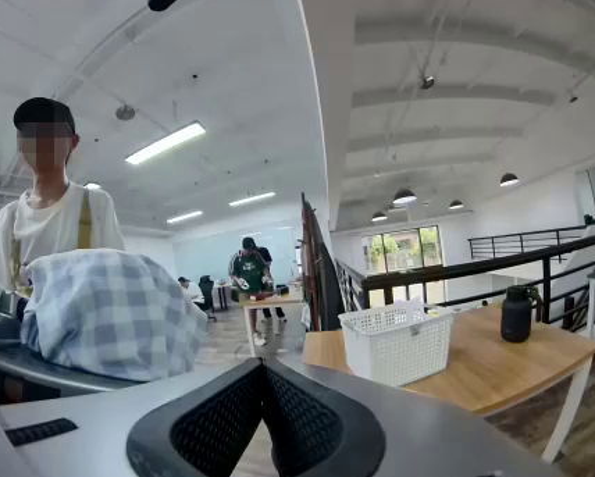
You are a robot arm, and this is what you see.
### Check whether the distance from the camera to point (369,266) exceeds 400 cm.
Yes.

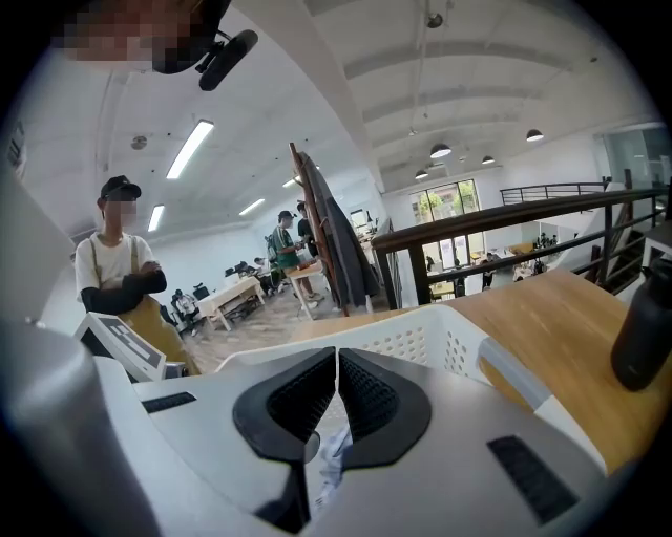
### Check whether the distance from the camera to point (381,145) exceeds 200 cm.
Yes.

